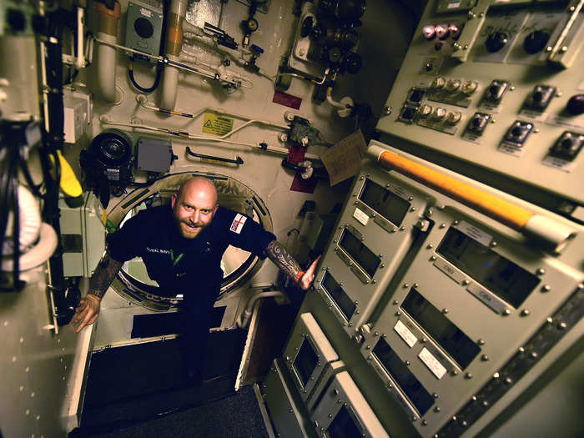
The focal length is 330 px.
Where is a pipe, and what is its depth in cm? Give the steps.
Pixel: (480, 201)
Edge pixels: (367, 149), (569, 239)
Size in pixels = √((569 − 367)² + (239 − 149)²) = 221 px
Actual size ≈ 47.1 cm
Depth = focal length × actual size / size in pixels = 330 × 47.1 / 221 = 70.3 cm
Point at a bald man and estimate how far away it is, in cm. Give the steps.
Pixel: (186, 257)
Edge pixels: (89, 284), (316, 260)
Size in pixels = √((316 − 89)² + (284 − 260)²) = 228 px
Actual size ≈ 92.9 cm
Depth = focal length × actual size / size in pixels = 330 × 92.9 / 228 = 134.5 cm
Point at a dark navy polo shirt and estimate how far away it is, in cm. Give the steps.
Pixel: (182, 250)
Edge pixels: (110, 249), (274, 239)
Size in pixels = √((274 − 110)² + (249 − 239)²) = 164 px
Actual size ≈ 67.6 cm
Depth = focal length × actual size / size in pixels = 330 × 67.6 / 164 = 136.0 cm
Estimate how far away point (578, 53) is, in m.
0.654
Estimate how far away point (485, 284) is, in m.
0.743
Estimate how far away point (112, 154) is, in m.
1.151
